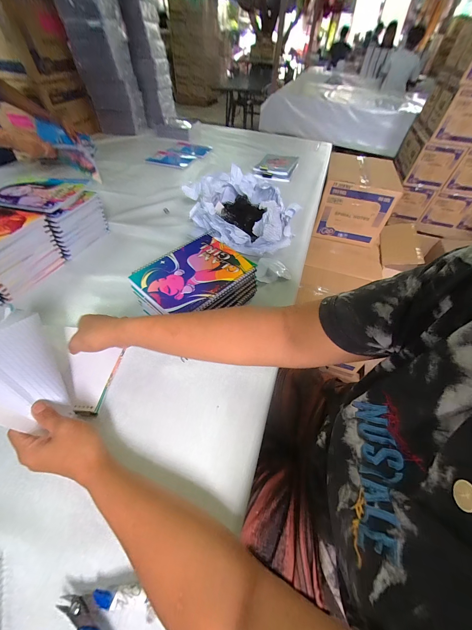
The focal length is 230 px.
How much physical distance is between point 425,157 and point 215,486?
2.329 m

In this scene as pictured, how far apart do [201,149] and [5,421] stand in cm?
138.3

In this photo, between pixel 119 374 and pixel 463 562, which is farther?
pixel 119 374

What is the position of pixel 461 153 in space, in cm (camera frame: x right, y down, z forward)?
(152.0, -109.0, 157.7)

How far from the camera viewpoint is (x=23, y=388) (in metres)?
0.295

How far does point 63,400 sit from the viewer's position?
0.326 m

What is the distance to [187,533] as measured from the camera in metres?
0.238

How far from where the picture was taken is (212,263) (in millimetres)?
457

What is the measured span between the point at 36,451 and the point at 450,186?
2.585 metres

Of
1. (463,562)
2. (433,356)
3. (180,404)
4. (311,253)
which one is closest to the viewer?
(463,562)

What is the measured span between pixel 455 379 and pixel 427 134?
2.260 metres

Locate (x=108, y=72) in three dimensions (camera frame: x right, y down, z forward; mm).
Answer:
(-590, -1118, 1078)

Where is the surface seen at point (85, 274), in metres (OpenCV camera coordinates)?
(-0.378, -0.102, 0.589)

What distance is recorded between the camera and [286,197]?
105.7 centimetres

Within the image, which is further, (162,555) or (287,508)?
(287,508)

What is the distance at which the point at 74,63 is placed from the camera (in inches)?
41.04

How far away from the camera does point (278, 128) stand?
2292 mm

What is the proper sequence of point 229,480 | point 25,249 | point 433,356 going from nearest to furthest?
point 433,356 → point 229,480 → point 25,249

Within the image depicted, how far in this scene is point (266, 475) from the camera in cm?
44.2

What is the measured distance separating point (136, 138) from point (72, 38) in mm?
388

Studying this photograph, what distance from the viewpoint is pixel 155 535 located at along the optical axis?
9.25 inches

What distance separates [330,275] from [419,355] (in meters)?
1.022

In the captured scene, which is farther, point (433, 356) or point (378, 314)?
point (378, 314)
